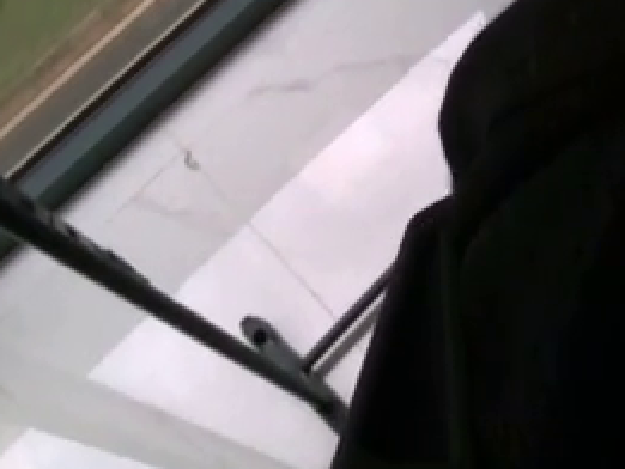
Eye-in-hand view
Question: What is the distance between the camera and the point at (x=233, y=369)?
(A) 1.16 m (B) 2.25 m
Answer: (A)

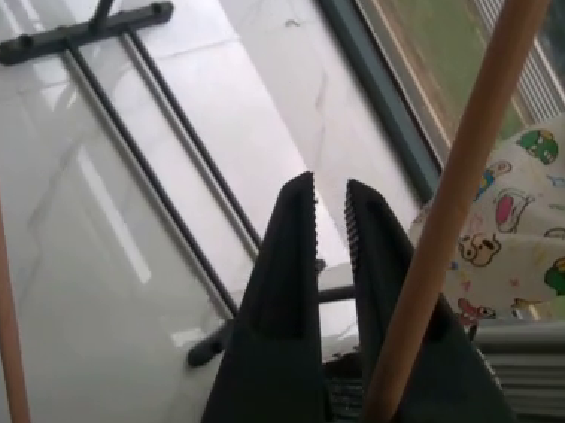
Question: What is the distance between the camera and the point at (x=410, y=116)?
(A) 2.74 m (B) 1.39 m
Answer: (B)

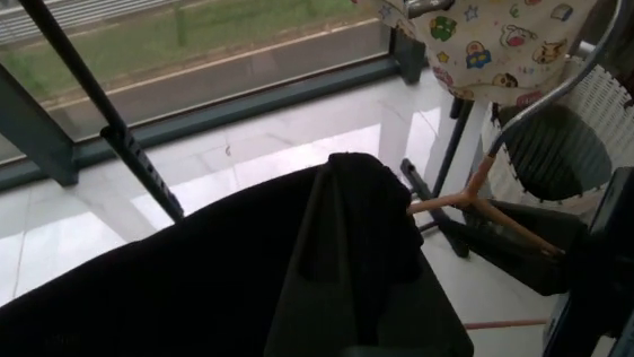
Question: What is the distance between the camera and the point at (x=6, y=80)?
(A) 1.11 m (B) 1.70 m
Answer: (A)

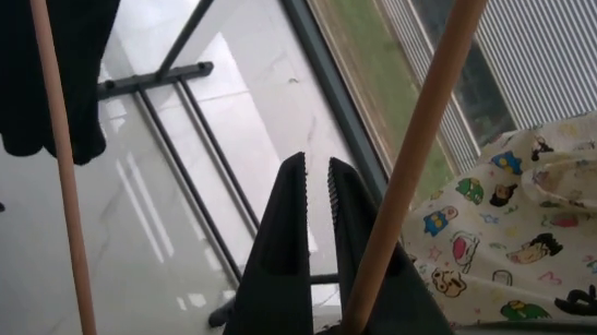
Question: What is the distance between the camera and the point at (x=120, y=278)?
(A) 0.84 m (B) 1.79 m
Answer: (A)

